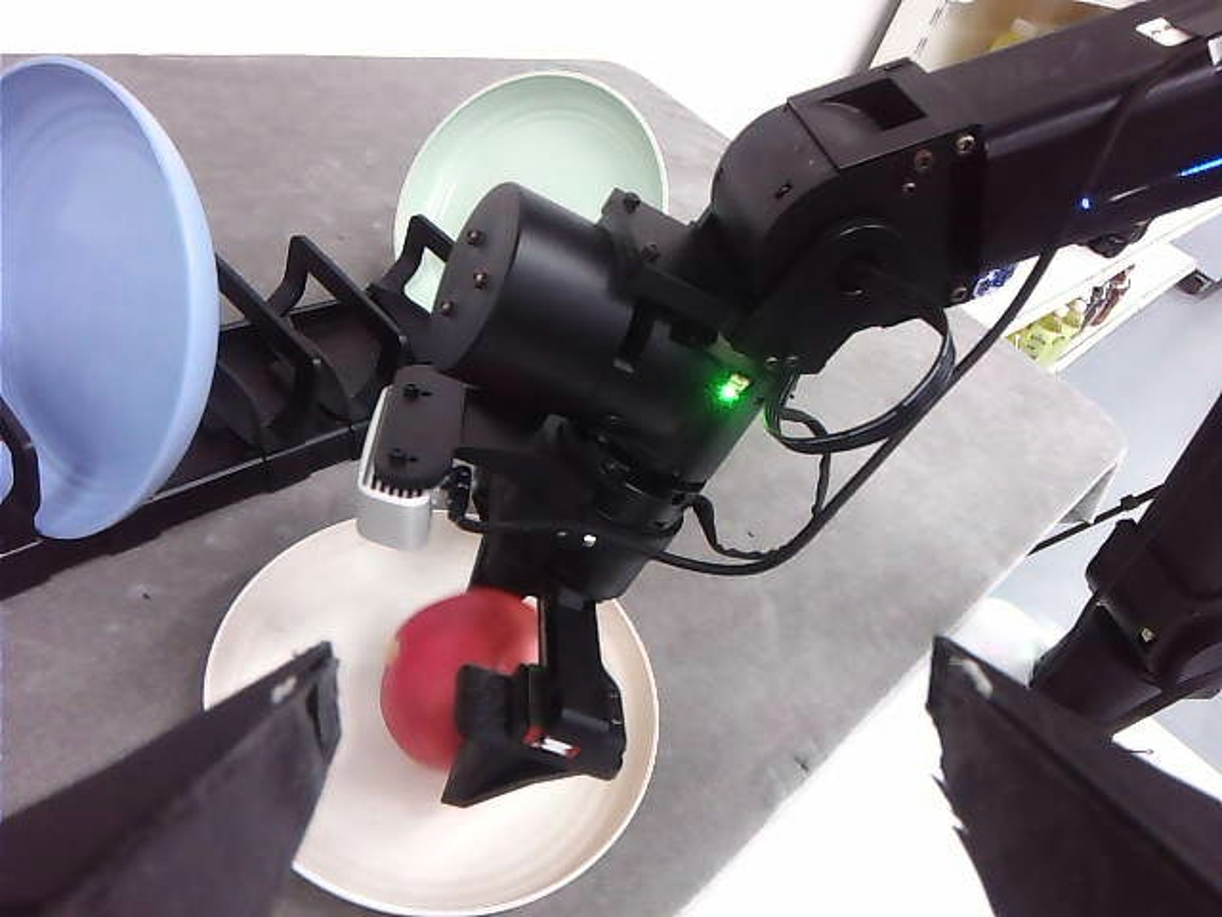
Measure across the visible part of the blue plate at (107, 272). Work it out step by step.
True span ≈ 17.8 cm
Edges: (109, 79), (109, 524)
Span in the image = 524 - 79 = 445 px
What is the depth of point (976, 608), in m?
0.608
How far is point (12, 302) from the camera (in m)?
0.420
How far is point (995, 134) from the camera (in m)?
0.224
